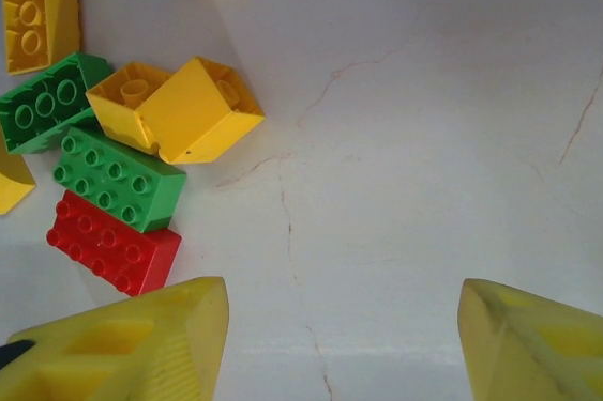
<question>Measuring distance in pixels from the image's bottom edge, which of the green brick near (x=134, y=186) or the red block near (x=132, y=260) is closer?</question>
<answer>The red block</answer>
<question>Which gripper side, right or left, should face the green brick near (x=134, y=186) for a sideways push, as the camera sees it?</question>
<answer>Left</answer>
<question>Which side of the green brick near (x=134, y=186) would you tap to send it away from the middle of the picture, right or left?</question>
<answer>Right</answer>
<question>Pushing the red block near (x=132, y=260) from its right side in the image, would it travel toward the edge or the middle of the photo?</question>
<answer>The edge</answer>
